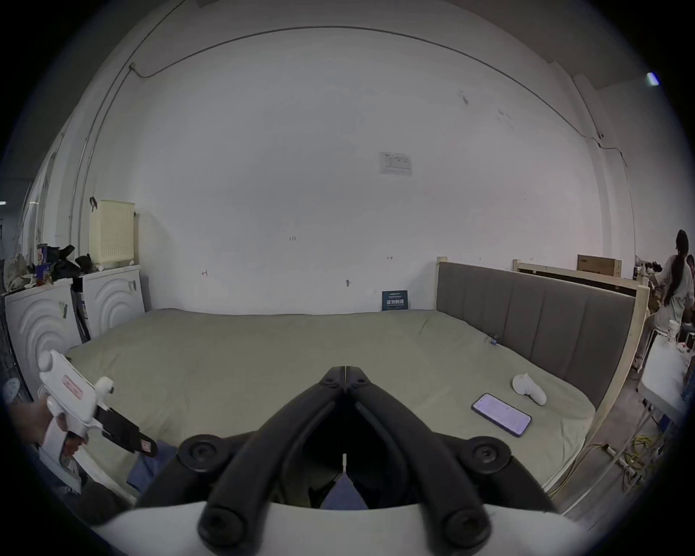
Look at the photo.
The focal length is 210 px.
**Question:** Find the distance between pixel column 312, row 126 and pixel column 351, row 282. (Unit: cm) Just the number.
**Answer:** 109.0

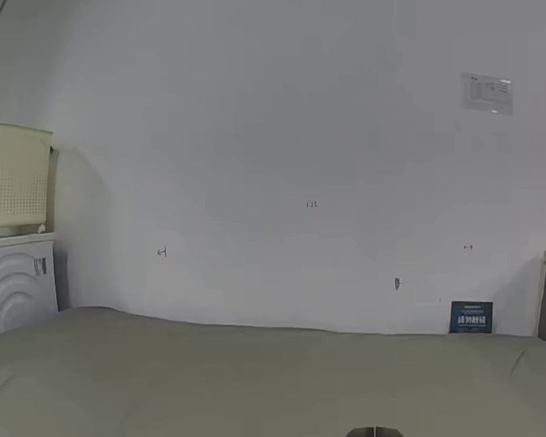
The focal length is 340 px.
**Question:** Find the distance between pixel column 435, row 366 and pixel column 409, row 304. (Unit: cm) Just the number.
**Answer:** 40.1

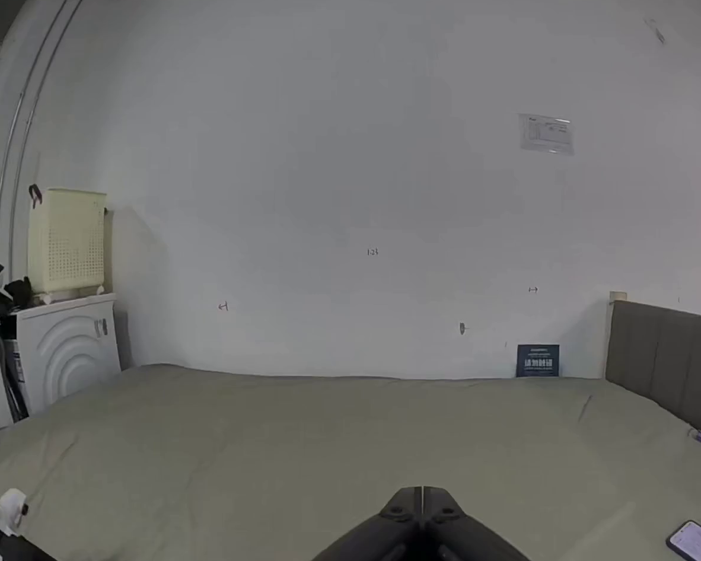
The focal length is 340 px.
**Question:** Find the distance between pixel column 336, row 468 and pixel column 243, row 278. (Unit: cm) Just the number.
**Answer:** 95.5

